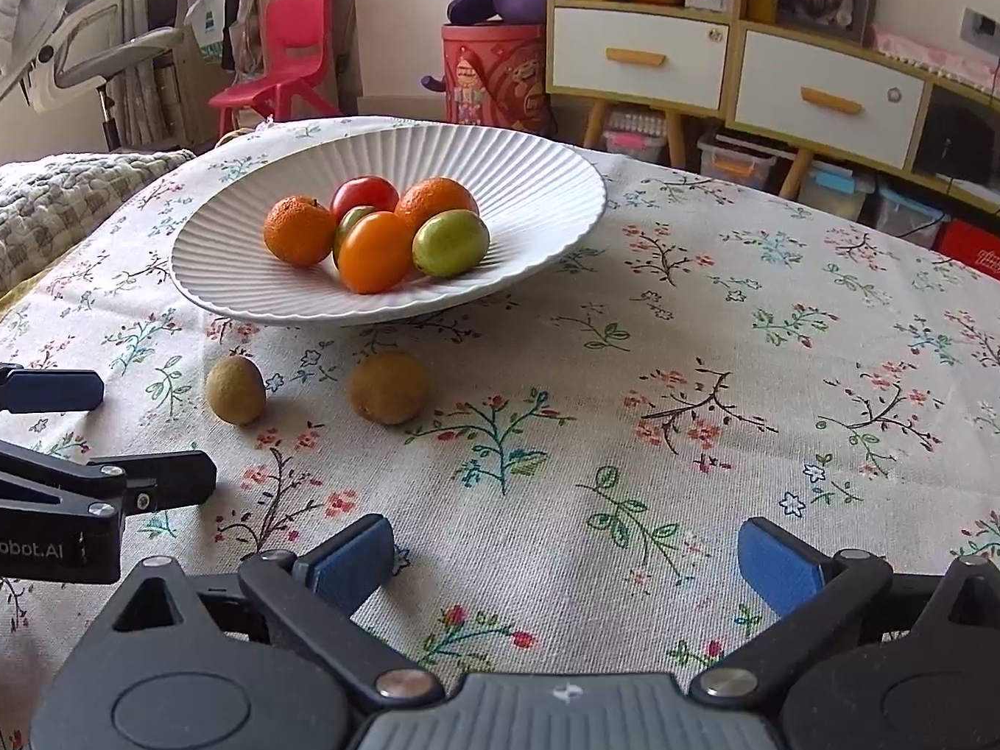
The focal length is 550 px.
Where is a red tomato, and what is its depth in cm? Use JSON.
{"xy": [375, 192], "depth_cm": 25.3}
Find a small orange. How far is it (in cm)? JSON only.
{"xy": [297, 229], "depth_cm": 21.9}
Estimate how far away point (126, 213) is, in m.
0.312
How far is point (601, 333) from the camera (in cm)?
22.6
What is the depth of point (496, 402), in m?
0.193
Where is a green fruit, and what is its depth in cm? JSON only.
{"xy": [449, 246], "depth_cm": 20.6}
